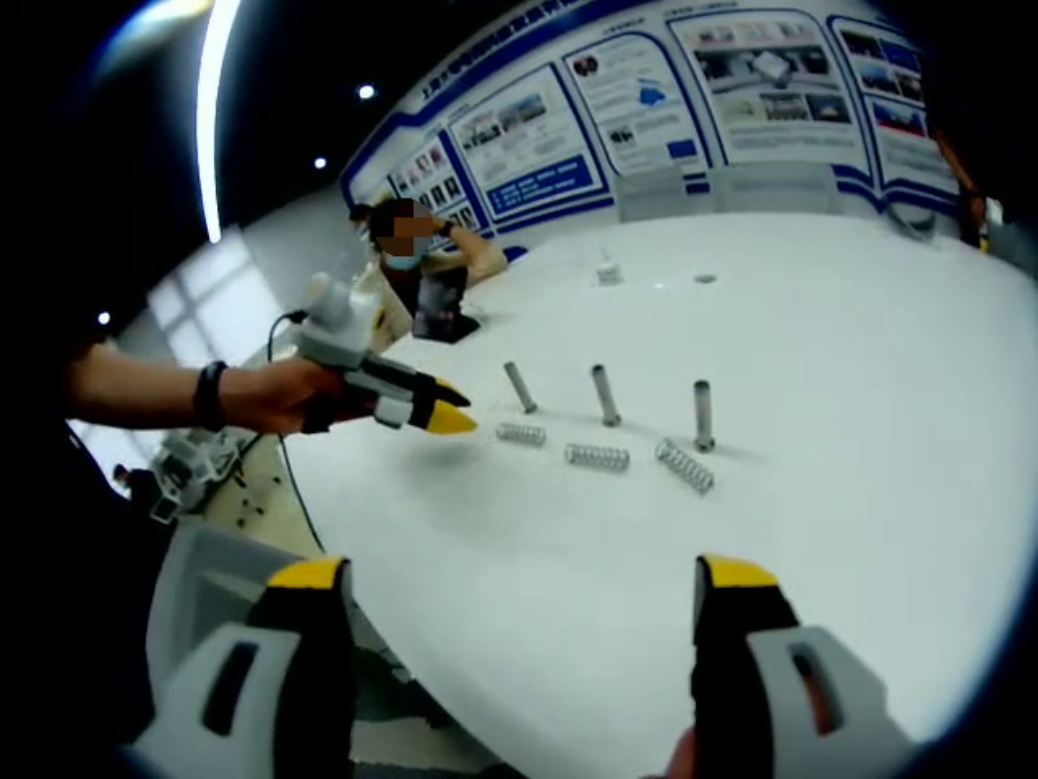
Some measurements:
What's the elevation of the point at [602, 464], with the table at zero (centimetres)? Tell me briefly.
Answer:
Relative to the table, the height of the point at [602, 464] is 0.0 cm.
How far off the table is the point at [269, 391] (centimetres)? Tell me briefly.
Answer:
Measured up from the table, the point at [269, 391] is at 16.1 cm.
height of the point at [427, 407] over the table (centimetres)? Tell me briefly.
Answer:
Measured up from the table, the point at [427, 407] is at 6.6 cm.
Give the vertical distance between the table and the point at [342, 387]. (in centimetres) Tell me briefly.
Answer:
Measured up from the table, the point at [342, 387] is at 12.5 cm.
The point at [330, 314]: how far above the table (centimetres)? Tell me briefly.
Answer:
Measured up from the table, the point at [330, 314] is at 18.3 cm.
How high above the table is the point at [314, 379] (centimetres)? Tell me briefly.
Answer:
Relative to the table, the height of the point at [314, 379] is 14.5 cm.
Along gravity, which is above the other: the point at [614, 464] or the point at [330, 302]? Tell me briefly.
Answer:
Of the point at [614, 464] and the point at [330, 302], the point at [330, 302] is higher.
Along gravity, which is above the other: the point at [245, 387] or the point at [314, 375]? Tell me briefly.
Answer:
Of the point at [245, 387] and the point at [314, 375], the point at [245, 387] is higher.
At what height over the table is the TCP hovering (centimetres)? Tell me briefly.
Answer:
The tool tip's height over the table is 8.2 cm.
